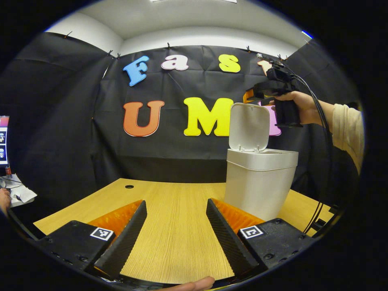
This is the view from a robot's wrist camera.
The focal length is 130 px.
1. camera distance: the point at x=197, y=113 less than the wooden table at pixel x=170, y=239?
nope
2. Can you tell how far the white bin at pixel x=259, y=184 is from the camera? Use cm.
25.9 centimeters
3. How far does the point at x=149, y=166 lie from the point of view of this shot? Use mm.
743 millimeters
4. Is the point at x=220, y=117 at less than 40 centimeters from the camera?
nope
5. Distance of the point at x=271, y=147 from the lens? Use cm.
75.5 centimeters
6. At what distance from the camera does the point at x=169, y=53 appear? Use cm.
76.8 centimeters
